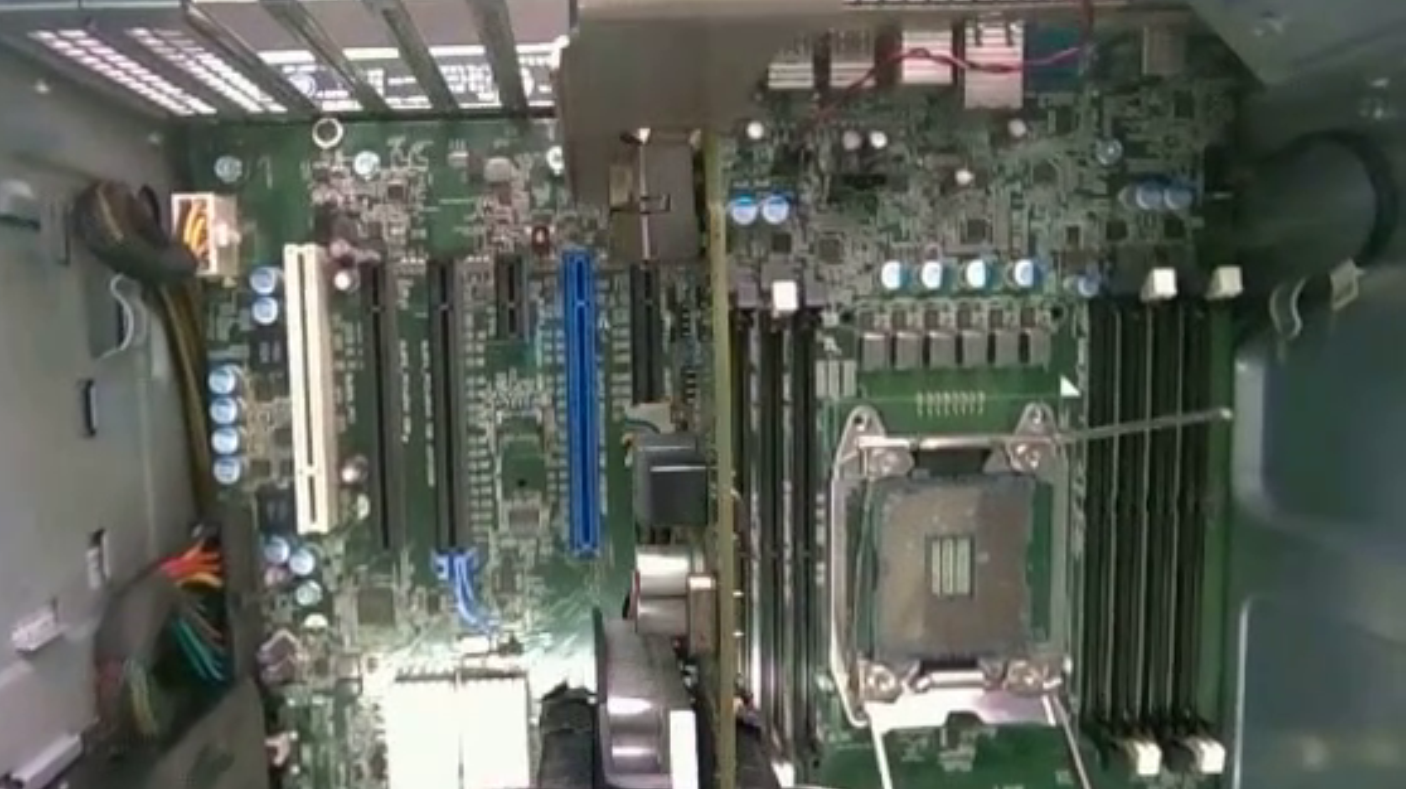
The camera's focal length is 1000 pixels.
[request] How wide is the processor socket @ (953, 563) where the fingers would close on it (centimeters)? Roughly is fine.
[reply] Approx. 8 centimeters.
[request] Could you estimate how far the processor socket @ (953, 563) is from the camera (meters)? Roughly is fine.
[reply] Approx. 0.31 meters.
